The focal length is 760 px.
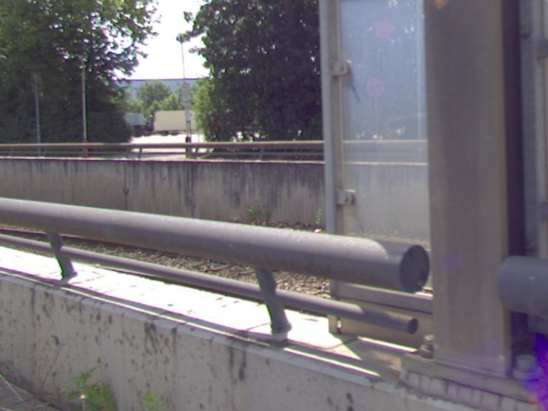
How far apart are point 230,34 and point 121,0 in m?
16.8

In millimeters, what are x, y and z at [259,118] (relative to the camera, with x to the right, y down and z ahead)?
(-560, -3540, 32518)

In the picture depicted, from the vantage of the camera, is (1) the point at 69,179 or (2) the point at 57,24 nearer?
(1) the point at 69,179

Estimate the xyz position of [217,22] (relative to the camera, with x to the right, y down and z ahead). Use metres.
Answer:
(-2.43, -7.82, 33.94)

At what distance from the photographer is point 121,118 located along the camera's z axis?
154 ft

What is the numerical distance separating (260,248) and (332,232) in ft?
4.89

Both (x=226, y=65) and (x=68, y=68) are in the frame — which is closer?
(x=226, y=65)

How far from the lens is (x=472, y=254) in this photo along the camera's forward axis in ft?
35.5

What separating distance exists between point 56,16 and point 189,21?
12.6 meters

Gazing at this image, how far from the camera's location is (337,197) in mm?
14324

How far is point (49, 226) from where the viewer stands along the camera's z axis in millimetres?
20075

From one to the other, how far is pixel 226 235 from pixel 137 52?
35.3 meters

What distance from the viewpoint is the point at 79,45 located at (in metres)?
45.0

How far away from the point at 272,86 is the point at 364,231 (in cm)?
1829

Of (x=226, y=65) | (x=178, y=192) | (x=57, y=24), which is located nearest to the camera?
(x=178, y=192)

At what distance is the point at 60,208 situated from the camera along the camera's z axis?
23.0 meters

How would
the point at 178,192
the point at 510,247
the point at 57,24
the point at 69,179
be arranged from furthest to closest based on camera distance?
1. the point at 57,24
2. the point at 69,179
3. the point at 178,192
4. the point at 510,247

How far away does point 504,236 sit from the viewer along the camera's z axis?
455 inches

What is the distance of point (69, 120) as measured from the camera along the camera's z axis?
153ft

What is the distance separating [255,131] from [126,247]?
1971 centimetres

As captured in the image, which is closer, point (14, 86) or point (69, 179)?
point (69, 179)

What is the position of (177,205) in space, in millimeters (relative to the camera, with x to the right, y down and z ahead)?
(-2149, -10, 18357)

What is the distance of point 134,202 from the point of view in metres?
19.9
